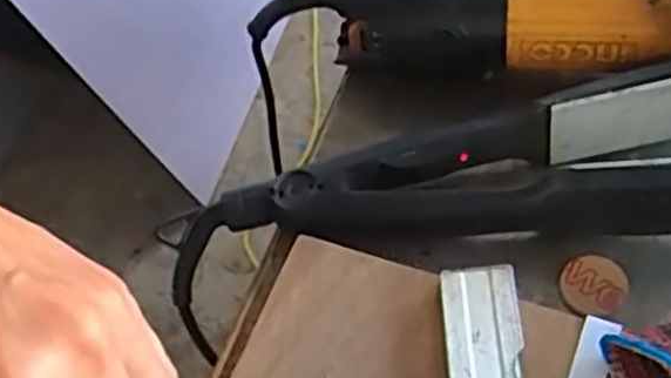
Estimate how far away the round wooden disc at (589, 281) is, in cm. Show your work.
Edge pixels: (558, 285), (629, 285)
True size: about 3.5 cm
Size in pixels = 629 - 558 = 71 px
Focal length: about 850 px
Depth = focal length * true size / size in pixels = 850 * 3.5 / 71 = 41.9 cm
